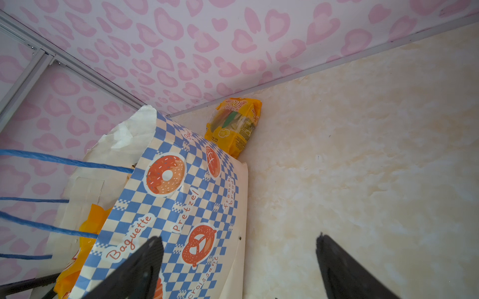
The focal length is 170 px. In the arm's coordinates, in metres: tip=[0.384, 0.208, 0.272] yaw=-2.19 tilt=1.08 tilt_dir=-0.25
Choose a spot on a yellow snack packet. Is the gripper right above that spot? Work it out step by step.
Yellow snack packet: pixel (232, 125)
Spot straight below the gripper: (321, 246)
Error right in the image ≈ -0.143 m
Error up in the image ≈ 0.258 m
Image right, in the arm's axes = (cos(yaw), sin(yaw)) = (cos(-2.19), sin(-2.19)) = (-0.580, -0.814)
Image up, in the arm's axes = (-sin(yaw), cos(yaw)) = (0.814, -0.580)
Move = error right * image right + error up * image up = -0.143 * (-0.580, -0.814) + 0.258 * (0.814, -0.580) = (0.293, -0.033) m
Target = tip + move = (0.384, 0.208) + (0.293, -0.033) = (0.677, 0.175) m
Distance to move = sqrt(0.293^2 + (-0.033)^2) = 0.295 m
Lined up (within 0.02 m)? 0.295 >= 0.02, so no
